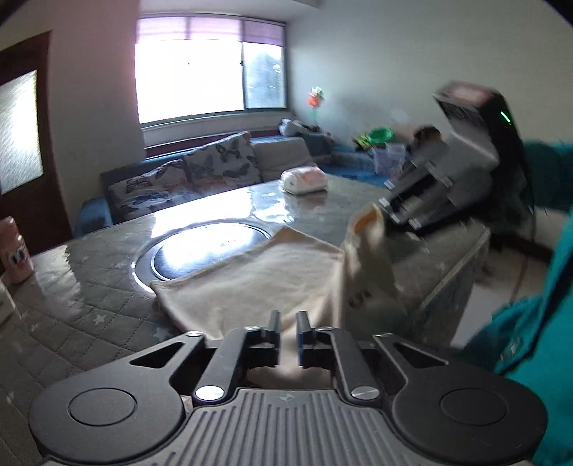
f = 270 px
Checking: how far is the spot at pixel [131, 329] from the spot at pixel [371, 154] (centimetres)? 254.8 centimetres
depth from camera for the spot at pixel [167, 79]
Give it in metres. 2.194 metres
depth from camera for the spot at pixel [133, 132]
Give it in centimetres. 170.3 centimetres
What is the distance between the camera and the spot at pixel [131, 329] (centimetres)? 28.9 centimetres
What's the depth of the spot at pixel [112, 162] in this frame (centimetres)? 165.0 centimetres
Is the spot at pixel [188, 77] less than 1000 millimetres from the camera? no
